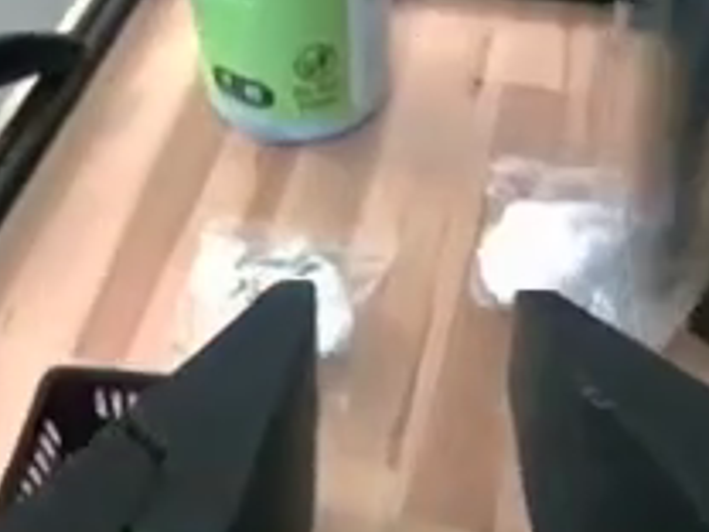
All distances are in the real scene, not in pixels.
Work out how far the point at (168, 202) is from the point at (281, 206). About 6 centimetres, straight-line.
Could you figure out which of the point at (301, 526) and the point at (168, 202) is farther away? The point at (168, 202) is further.
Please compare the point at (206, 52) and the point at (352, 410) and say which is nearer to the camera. Going with the point at (352, 410).
